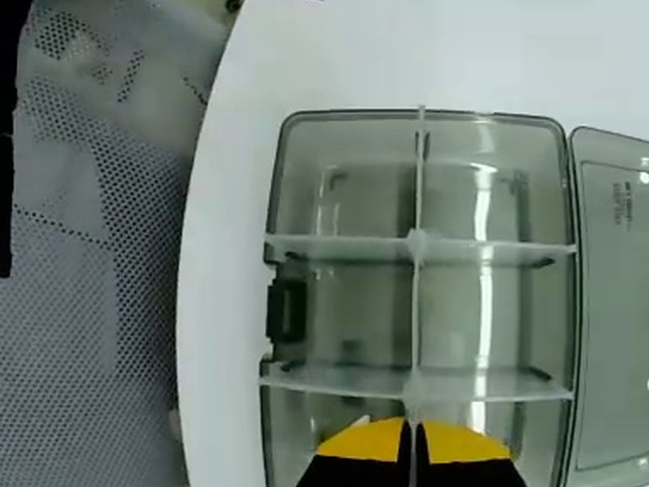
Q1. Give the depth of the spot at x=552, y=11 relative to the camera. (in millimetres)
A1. 170 millimetres.

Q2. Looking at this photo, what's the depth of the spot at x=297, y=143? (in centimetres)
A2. 14.6 centimetres.

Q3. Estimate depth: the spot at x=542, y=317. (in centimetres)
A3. 13.3 centimetres.

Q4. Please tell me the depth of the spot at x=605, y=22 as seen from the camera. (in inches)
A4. 6.2 inches.

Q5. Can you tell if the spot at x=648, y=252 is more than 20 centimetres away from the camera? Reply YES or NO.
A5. NO.

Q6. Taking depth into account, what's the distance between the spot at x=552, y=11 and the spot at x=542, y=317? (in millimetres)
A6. 204 millimetres.

